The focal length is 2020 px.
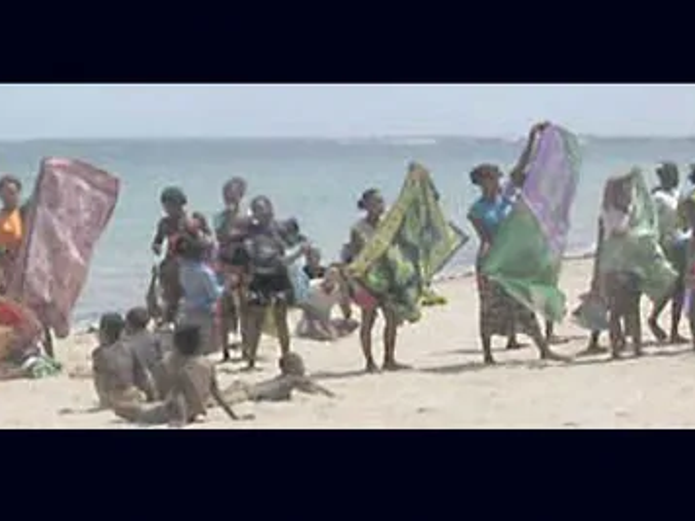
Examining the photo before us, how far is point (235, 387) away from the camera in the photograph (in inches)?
438

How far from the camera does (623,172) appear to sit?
13047 mm

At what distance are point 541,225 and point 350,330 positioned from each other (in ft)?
9.79

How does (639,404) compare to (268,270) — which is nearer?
(639,404)

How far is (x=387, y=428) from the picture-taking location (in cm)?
1001

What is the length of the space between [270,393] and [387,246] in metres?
1.56

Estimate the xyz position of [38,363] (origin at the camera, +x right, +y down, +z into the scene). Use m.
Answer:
(-1.96, 0.65, 12.83)

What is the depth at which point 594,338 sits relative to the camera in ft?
43.4

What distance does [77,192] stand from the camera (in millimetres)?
12913

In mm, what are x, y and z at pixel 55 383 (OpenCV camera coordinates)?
(-1799, 758, 12508)

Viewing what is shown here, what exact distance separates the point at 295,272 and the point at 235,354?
0.74 meters

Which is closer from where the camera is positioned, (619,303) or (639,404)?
(639,404)

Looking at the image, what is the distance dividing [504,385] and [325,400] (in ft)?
3.90

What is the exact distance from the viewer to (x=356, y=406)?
1105 cm

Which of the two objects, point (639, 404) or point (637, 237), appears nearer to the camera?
point (639, 404)

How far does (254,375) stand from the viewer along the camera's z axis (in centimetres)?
1285

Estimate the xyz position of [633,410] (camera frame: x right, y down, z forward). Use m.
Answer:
(1.49, 0.79, 10.52)

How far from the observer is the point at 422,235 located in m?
12.5

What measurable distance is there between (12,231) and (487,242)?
303 centimetres

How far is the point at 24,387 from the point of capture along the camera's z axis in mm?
12332

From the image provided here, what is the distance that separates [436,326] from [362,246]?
3.01 m
